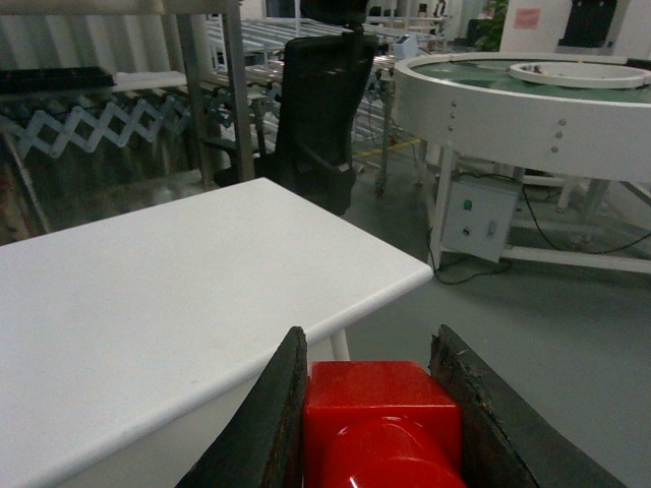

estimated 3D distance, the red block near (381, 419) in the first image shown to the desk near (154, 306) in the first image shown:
52.5 cm.
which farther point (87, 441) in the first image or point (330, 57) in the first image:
Point (330, 57) in the first image.
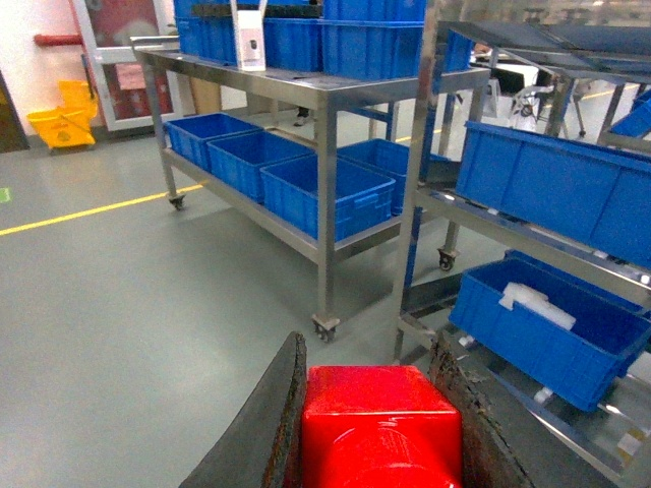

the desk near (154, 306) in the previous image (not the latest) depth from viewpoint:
54.2 cm.
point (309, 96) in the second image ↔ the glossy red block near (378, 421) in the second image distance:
114.7 cm.
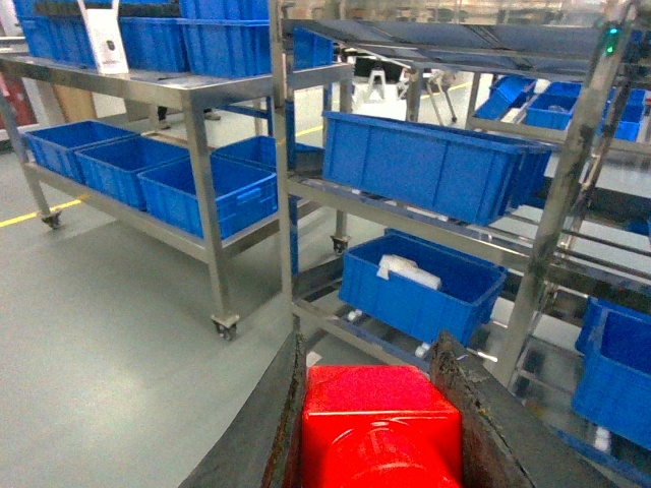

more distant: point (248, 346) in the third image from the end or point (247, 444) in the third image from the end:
Point (248, 346) in the third image from the end.
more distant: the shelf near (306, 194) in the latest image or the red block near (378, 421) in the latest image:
The shelf.
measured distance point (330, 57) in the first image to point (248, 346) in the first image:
111.1 cm.
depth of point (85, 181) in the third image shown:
181.4 cm.
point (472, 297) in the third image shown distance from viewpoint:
132.9 cm.
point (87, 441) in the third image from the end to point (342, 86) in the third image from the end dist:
134.1 cm.
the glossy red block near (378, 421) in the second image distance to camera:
7.9 cm.
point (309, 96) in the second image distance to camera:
112.5 cm.
